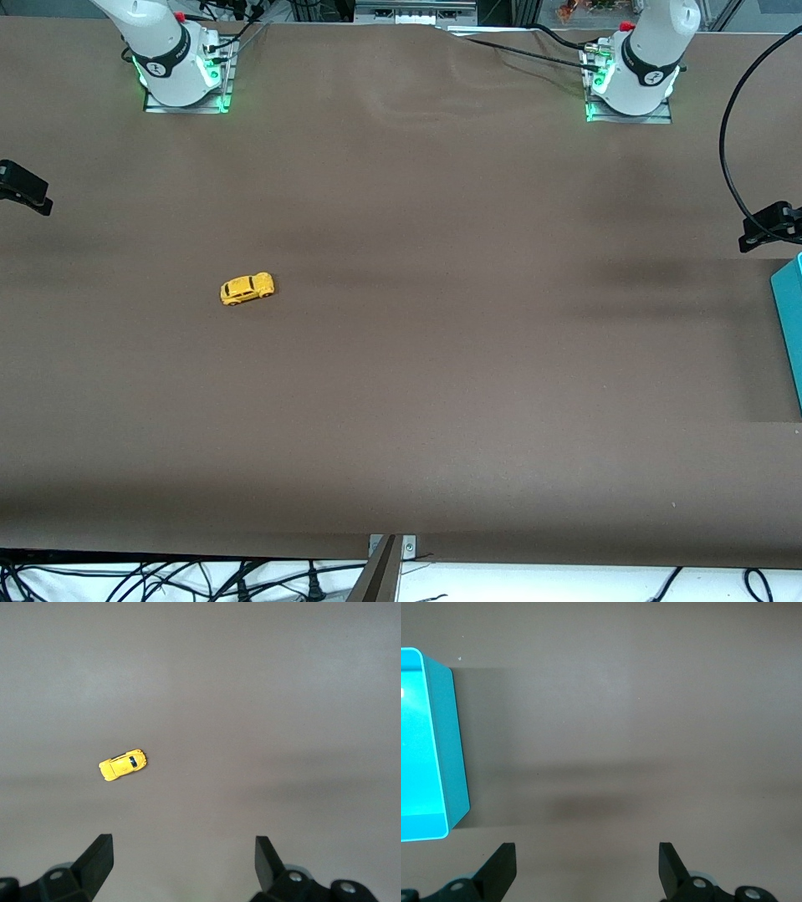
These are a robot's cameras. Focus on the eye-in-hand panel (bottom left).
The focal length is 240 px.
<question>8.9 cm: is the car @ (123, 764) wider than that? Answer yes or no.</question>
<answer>no</answer>
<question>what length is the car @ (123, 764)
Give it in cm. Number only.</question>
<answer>10.3</answer>
